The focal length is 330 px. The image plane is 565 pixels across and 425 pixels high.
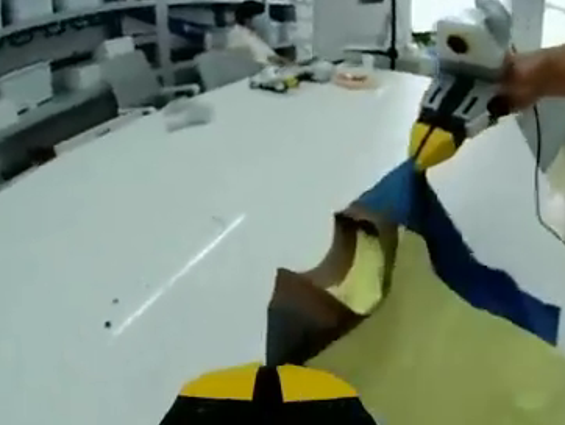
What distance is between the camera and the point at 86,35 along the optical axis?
6.743ft

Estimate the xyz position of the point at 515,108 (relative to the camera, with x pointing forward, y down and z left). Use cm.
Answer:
(30.4, -12.1, -27.5)

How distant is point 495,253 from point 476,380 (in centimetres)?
23.2

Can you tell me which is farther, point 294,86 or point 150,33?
point 150,33

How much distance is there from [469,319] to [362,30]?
5537 mm

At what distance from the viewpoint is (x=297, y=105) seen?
3.360ft

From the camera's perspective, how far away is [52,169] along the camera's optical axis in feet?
2.240

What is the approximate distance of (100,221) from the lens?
49.7 cm

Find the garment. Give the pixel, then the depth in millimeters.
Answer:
[450, 357], 286 millimeters

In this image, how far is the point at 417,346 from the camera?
0.300 m

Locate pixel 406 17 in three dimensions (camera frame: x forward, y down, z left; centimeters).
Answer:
(470.9, -333.5, -217.0)

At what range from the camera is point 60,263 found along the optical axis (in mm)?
405

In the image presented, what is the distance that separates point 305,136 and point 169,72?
6.289ft

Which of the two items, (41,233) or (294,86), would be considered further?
(294,86)

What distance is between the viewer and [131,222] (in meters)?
0.494

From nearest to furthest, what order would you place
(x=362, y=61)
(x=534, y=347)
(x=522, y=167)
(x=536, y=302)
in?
(x=534, y=347) → (x=536, y=302) → (x=522, y=167) → (x=362, y=61)

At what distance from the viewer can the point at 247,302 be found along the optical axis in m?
0.364

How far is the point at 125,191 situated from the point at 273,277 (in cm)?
36.1
